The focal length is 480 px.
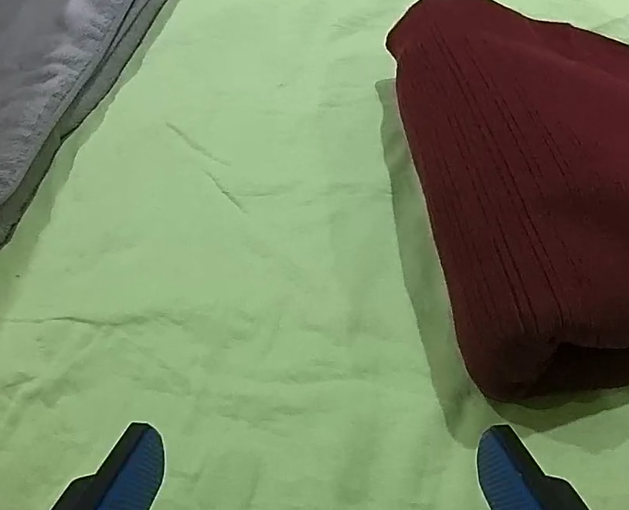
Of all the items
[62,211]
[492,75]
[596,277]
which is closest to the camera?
[596,277]

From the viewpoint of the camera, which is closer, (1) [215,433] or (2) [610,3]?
(1) [215,433]

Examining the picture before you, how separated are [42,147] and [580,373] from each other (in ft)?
1.333

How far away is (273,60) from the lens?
38.0cm

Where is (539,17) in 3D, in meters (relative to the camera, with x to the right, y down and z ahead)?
(0.213, -0.234, 0.380)

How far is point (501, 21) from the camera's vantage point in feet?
0.874

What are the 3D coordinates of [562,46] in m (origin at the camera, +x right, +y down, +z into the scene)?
(0.175, -0.153, 0.283)

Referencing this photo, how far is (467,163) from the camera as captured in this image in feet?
0.683

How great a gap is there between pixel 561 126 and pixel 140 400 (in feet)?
0.811

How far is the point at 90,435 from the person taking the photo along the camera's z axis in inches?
8.52

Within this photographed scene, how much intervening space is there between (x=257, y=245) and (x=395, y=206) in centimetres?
8.2

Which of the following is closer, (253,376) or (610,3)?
(253,376)

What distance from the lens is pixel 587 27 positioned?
37.5 centimetres

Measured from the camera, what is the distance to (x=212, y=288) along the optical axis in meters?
0.257

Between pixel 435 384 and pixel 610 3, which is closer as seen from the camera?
pixel 435 384

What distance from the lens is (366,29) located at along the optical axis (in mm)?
390

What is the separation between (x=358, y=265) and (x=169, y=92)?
0.794 feet

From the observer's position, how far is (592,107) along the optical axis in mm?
204

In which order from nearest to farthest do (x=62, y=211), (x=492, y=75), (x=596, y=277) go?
(x=596, y=277) → (x=492, y=75) → (x=62, y=211)

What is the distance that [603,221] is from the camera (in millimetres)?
172

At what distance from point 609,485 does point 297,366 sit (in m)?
0.160

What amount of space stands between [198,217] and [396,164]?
0.415 ft

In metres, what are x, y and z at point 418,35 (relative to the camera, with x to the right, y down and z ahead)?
(0.063, -0.137, 0.268)
